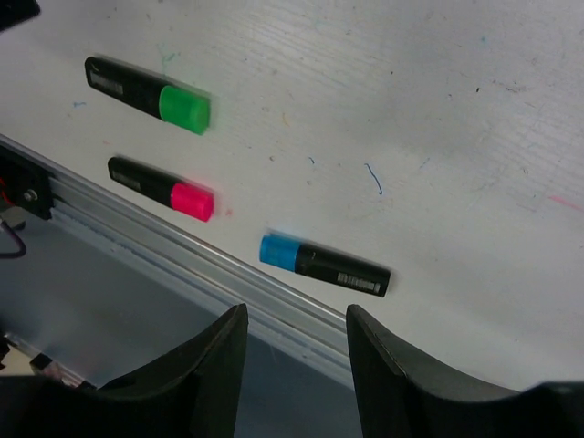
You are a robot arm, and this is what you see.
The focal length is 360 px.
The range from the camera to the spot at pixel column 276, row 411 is 46 cm.
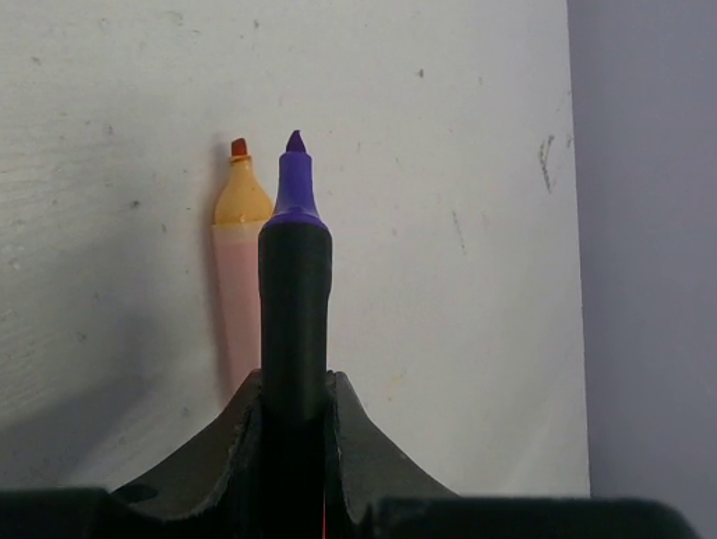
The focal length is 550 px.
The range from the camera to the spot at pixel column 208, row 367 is 17 cm.
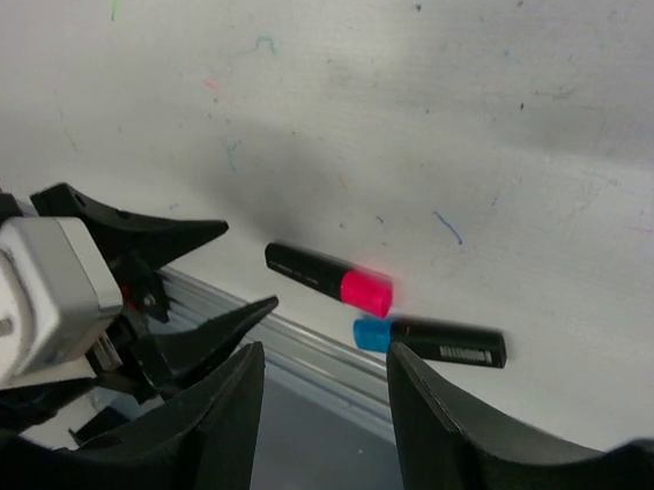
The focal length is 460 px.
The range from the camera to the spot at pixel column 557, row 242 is 23 cm.
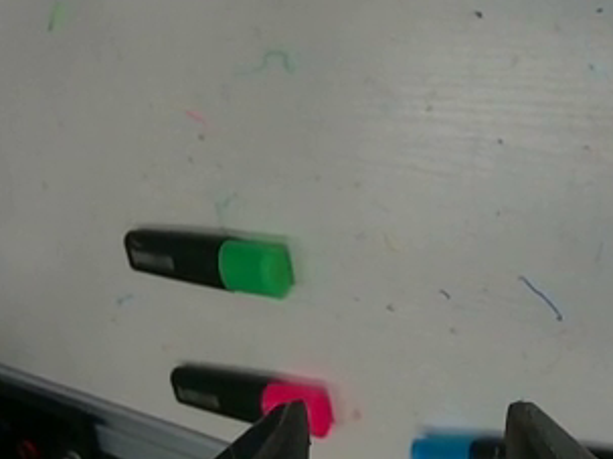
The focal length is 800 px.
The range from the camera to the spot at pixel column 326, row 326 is 40 cm.
